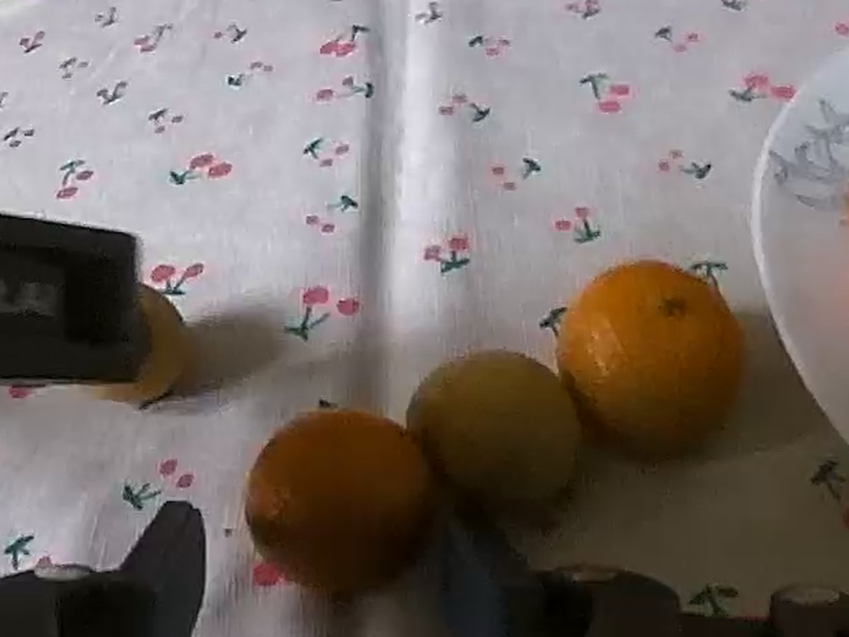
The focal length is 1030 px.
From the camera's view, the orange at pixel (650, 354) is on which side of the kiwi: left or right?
right
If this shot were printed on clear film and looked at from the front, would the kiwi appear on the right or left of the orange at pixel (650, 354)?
left
